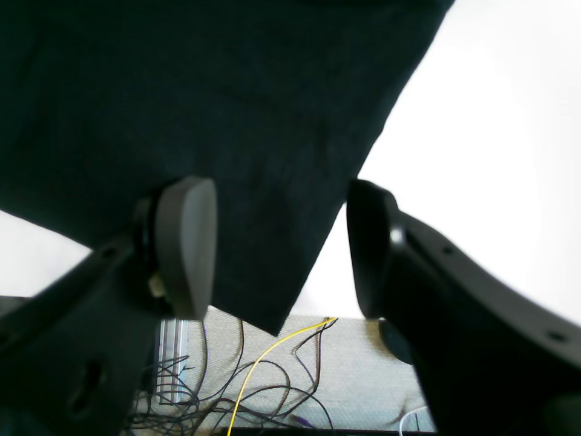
Input: I'd like the distance from the camera to the sleeve fabric at (163, 90). In mm, please.
Output: approx. 176mm
Input: From the camera, how far is the point at (538, 243)? In mm, please.
Output: approx. 189mm
Input: What is the direct line distance between the point at (325, 106) and the sleeve fabric at (163, 90)? In mm, please.
Output: approx. 88mm
Input: please estimate depth for the point at (577, 138)
In mm, please.
Output: approx. 189mm
Input: depth of the point at (69, 79)
In mm, please.
Output: approx. 173mm
Input: Estimate the distance from the camera to the point at (563, 248). In mm, please.
Output: approx. 190mm
